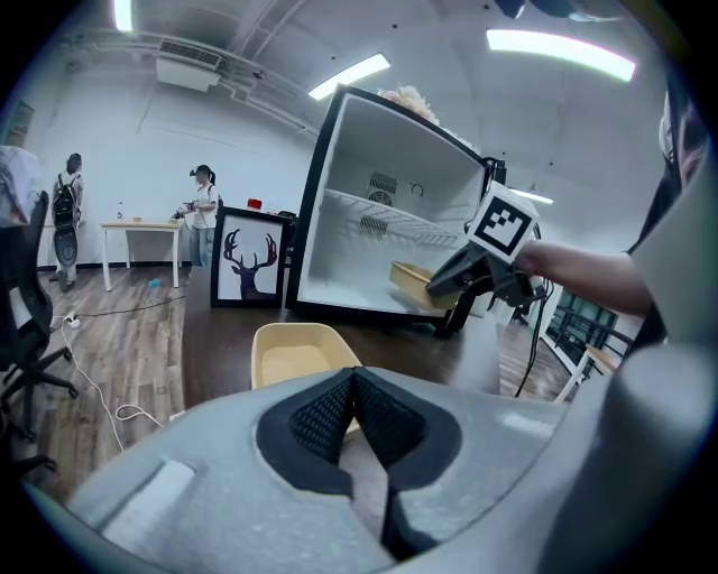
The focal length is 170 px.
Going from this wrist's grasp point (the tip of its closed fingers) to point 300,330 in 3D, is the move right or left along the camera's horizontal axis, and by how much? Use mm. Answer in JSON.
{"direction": "left", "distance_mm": 92}

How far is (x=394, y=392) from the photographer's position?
0.069m

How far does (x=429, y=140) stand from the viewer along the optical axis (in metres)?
0.302

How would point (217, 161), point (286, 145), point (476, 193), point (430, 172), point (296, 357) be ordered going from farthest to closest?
1. point (286, 145)
2. point (217, 161)
3. point (430, 172)
4. point (476, 193)
5. point (296, 357)

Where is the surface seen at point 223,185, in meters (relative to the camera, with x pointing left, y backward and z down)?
(2.101, -2.095, -1.598)

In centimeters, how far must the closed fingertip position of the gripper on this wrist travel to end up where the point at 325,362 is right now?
14.8

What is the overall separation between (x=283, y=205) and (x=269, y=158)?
901 millimetres

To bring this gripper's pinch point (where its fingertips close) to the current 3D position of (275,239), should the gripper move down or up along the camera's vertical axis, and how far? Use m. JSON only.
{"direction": "up", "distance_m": 0.153}

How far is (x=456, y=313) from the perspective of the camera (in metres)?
0.409

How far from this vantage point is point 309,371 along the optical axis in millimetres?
212

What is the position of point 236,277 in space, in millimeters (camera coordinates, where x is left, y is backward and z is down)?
(245, -310, -15)

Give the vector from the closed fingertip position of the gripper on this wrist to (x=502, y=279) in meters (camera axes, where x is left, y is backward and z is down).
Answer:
(-0.178, -0.065, -0.060)

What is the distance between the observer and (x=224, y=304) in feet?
0.985

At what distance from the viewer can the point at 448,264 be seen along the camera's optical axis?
0.278 metres

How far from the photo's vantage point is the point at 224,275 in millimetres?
296

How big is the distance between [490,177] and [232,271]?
0.648 meters

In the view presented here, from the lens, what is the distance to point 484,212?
0.158 m

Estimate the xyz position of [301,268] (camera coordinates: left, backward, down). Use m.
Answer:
(0.097, -0.301, -0.029)

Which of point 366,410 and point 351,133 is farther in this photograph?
point 351,133

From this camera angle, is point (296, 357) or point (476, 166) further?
point (476, 166)

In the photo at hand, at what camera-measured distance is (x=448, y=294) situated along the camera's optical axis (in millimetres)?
250

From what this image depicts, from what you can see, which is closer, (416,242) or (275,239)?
(275,239)

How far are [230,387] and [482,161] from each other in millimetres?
668

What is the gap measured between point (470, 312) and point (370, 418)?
1.502ft

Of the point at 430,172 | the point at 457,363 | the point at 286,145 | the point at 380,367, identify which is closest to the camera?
the point at 380,367

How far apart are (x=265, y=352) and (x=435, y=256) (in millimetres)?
492

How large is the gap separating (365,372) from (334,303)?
0.822 feet
